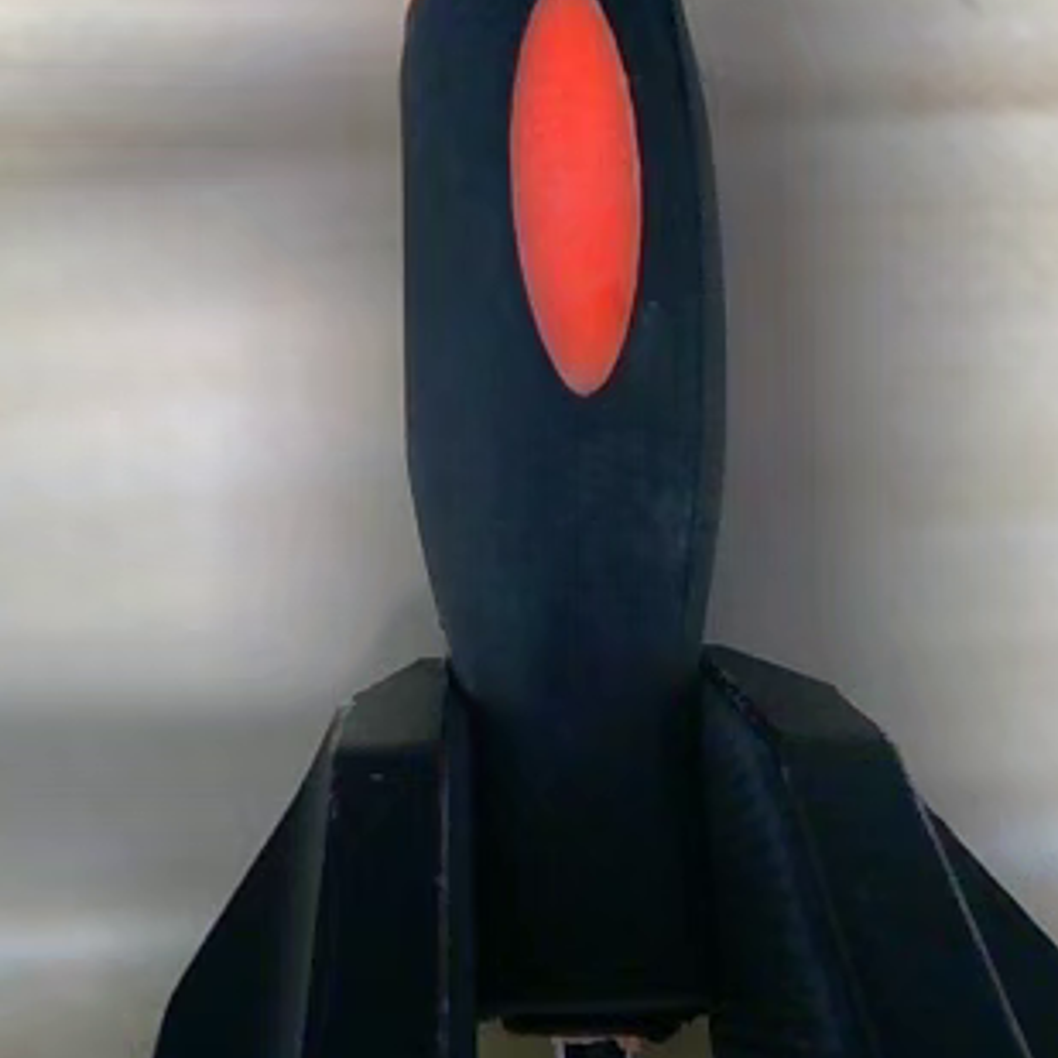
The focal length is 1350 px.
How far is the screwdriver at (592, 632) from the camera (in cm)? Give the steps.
True size ≈ 1.7 cm
Edges: (449, 635), (699, 631)
Size in pixels = √((699 - 449)² + (635 - 631)²) = 250 px
Depth = focal length · true size / size in pixels = 1350 · 1.7 / 250 = 9.2 cm
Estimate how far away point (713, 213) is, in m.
0.10
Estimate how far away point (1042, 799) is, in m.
0.11
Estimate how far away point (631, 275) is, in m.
0.10
